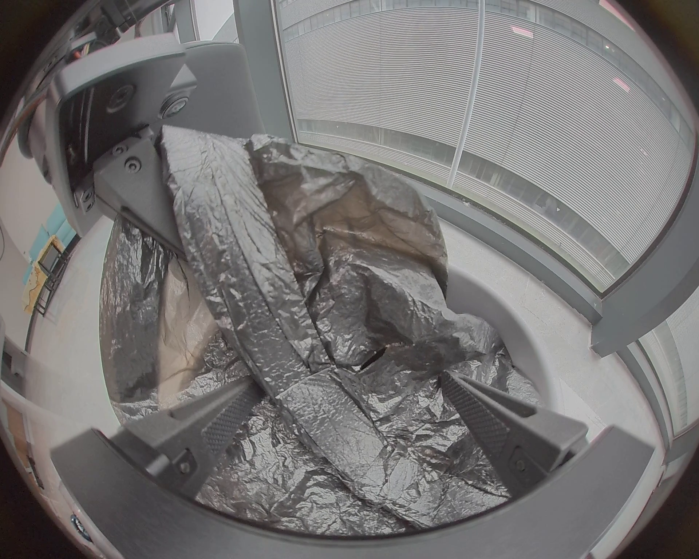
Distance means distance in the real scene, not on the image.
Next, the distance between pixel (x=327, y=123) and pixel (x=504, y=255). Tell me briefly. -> Best guess: 78.9 centimeters.
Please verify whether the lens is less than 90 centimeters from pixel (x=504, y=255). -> Yes
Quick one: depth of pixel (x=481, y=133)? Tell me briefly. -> 33.1 centimeters or so.
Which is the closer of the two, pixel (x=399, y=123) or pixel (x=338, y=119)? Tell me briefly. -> Pixel (x=399, y=123) is nearer the lens.
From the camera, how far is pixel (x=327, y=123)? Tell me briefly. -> Close to 63.1 centimeters.
